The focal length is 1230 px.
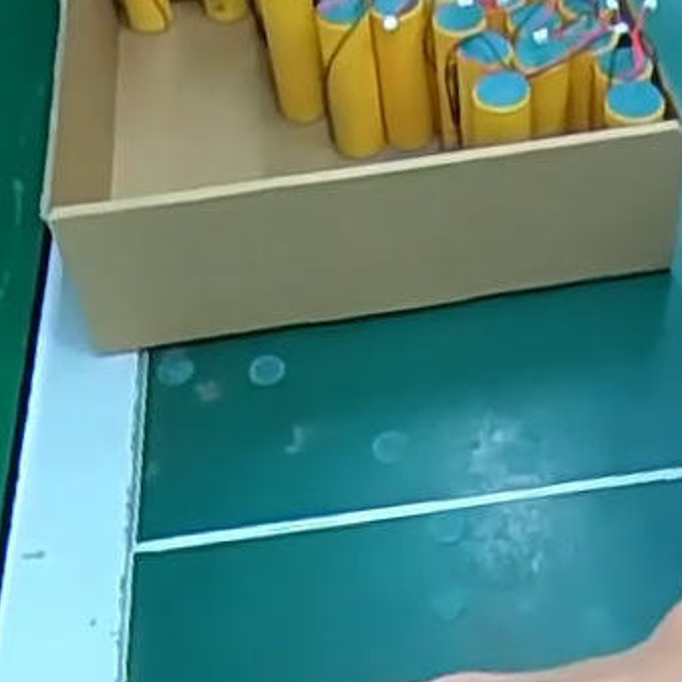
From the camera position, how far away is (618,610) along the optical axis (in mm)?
398

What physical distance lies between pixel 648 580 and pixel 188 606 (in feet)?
0.495

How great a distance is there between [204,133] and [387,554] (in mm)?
244

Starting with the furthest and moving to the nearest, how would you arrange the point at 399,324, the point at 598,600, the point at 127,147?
the point at 127,147 > the point at 399,324 > the point at 598,600

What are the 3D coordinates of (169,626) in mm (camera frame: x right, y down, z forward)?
(-54, 91, 410)

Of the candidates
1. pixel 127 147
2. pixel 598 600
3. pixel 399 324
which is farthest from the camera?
pixel 127 147

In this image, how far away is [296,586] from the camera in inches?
16.41

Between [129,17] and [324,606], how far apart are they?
34.3cm

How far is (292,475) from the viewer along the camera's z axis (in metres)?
0.441

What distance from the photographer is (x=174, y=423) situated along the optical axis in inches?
18.28

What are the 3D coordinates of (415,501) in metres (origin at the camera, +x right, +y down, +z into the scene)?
(0.026, 0.055, 0.425)

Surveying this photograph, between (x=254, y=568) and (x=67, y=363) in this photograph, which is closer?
(x=254, y=568)

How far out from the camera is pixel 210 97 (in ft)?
1.933

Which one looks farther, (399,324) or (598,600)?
(399,324)

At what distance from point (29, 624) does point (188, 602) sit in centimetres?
5.0

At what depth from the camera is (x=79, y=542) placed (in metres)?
0.430

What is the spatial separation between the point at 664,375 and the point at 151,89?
0.951 feet

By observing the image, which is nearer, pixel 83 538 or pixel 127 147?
pixel 83 538

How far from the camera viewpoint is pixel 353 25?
0.489 metres

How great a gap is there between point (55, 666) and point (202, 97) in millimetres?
285

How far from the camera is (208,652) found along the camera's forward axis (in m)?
0.404

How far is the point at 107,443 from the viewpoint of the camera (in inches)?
17.98

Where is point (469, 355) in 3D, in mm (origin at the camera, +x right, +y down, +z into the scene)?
(49, 5, 469)
